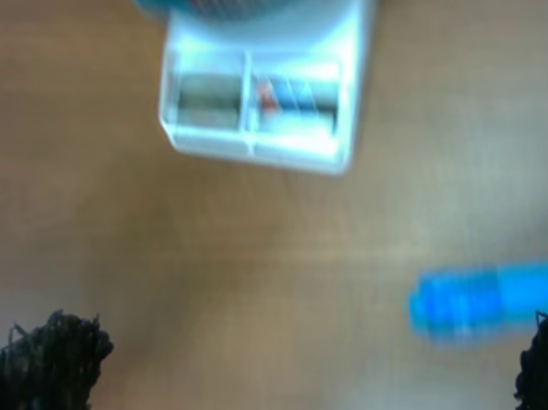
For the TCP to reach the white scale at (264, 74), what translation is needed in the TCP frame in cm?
Move 4.0 cm left, 0.6 cm up and 24.8 cm forward.
